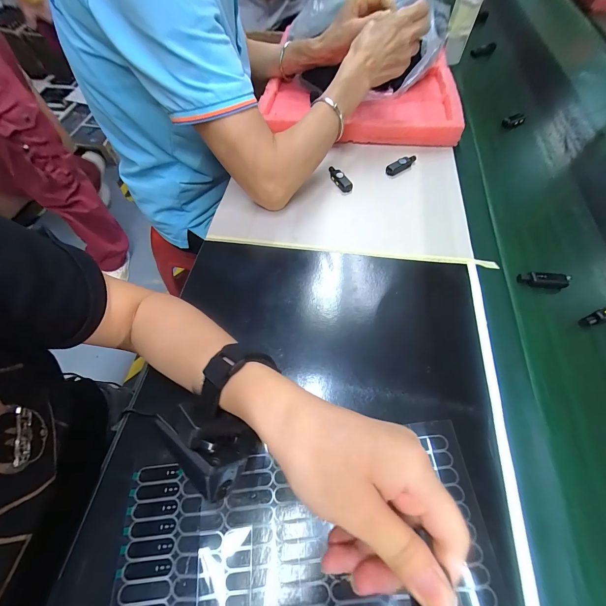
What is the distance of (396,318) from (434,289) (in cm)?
6.5

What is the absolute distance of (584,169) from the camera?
747 millimetres

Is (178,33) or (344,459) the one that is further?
(178,33)

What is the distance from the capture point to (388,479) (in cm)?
12.5

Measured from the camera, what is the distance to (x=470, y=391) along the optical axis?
0.284 meters

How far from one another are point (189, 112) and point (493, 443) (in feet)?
1.549

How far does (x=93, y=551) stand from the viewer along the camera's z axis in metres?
0.233

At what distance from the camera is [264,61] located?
0.610 metres

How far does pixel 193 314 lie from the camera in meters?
0.255

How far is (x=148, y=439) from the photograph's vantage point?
27.0 cm

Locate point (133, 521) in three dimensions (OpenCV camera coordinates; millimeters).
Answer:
(-146, 187, 242)

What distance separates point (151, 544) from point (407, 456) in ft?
0.787

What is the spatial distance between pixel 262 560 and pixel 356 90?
555 millimetres

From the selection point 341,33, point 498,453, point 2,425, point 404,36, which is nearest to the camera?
point 2,425

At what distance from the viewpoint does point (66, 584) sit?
0.224 meters

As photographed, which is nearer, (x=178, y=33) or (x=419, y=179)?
(x=178, y=33)

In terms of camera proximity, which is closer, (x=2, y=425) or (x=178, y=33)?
(x=2, y=425)

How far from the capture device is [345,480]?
0.124 metres

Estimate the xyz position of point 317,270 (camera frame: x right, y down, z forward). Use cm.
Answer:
(1.8, -4.2, 37.0)

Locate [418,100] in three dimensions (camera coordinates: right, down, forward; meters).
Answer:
(0.222, -0.390, 0.543)

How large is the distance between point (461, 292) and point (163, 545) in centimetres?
39.0

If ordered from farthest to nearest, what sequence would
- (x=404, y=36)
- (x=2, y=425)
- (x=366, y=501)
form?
1. (x=404, y=36)
2. (x=2, y=425)
3. (x=366, y=501)

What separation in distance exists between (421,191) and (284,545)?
492mm
